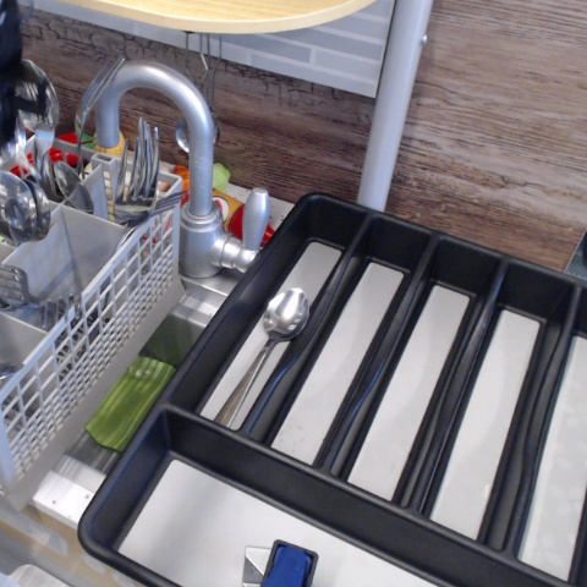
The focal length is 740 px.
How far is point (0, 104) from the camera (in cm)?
51.1
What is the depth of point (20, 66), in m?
0.51
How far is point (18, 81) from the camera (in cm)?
49.7
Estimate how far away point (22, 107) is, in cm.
51.4
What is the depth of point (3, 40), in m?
0.50
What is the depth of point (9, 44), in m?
0.51
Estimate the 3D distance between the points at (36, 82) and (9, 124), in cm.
6.3
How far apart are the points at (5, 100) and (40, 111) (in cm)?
2.7
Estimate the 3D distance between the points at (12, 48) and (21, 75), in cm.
2.9
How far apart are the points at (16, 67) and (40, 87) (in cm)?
2.4
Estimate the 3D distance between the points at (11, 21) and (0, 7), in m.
0.03
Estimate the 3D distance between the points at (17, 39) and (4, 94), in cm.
4.1
